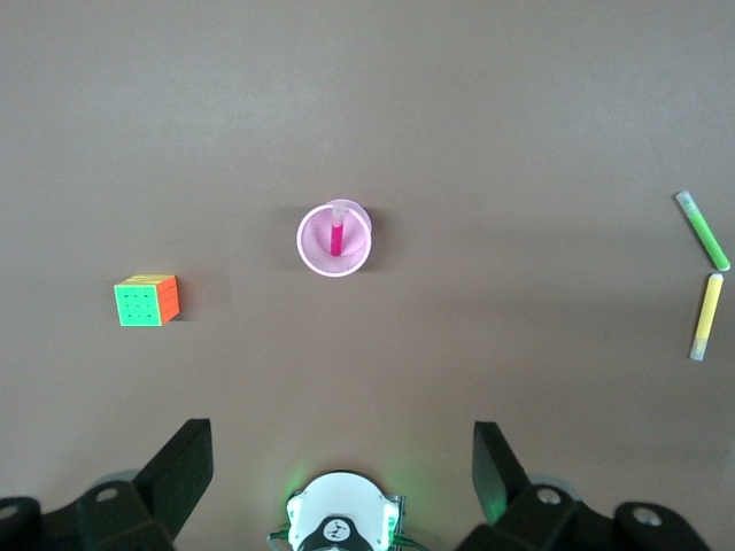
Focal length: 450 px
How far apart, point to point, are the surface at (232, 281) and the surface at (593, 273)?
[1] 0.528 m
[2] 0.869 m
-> 1
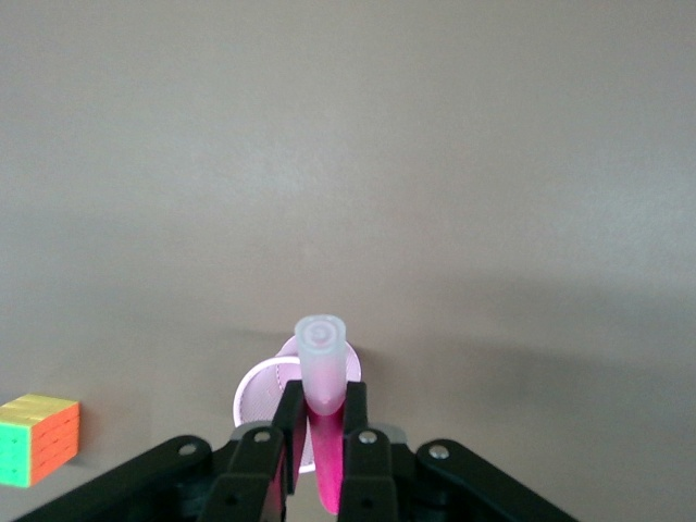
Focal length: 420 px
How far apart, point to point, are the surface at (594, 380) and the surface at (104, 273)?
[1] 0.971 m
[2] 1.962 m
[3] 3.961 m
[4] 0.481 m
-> 4
